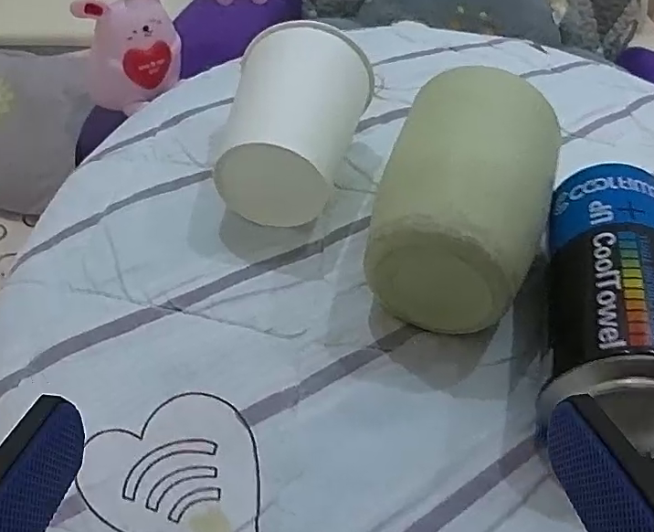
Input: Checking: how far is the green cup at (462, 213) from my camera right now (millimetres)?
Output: 190
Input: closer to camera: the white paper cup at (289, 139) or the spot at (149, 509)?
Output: spot at (149, 509)
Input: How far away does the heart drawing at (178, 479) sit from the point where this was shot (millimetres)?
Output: 172
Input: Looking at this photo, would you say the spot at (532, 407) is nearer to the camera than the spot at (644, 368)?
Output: No
